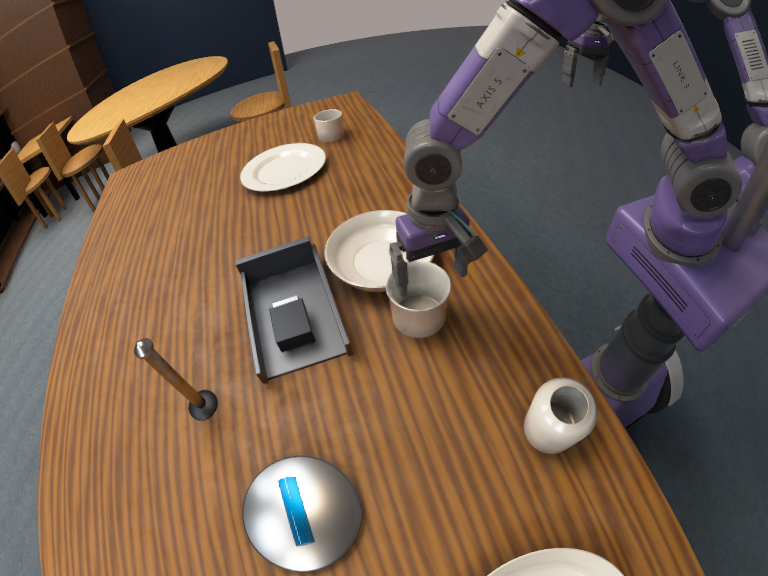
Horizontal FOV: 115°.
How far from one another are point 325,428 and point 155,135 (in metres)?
2.680

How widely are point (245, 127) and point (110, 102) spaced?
1912mm

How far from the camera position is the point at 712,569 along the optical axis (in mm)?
745

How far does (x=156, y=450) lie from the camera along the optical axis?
1.807 feet

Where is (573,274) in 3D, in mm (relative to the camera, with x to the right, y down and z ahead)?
(910, -65, 1687)

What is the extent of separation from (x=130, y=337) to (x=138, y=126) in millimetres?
2185

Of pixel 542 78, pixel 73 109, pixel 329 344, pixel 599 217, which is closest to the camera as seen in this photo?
pixel 329 344

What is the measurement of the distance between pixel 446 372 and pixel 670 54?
55.6cm

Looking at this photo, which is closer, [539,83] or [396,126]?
[396,126]

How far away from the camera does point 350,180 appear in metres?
0.999

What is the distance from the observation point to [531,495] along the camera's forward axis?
1.551ft

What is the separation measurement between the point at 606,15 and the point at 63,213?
3968mm

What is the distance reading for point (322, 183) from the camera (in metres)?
1.002

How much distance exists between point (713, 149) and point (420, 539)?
653mm

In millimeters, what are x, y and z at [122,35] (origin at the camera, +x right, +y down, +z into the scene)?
(-2949, -2848, 2941)

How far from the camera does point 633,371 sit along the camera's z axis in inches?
32.47

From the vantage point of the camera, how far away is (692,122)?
0.324 meters

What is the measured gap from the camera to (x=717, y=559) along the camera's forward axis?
2.502ft

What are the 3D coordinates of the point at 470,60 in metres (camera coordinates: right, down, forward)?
(0.090, -0.236, 0.342)

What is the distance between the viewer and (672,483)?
3.307 feet

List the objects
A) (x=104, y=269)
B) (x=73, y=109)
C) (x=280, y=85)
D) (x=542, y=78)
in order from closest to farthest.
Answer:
(x=104, y=269) → (x=280, y=85) → (x=73, y=109) → (x=542, y=78)

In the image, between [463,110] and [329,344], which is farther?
[329,344]

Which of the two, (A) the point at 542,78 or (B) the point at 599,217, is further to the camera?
(A) the point at 542,78
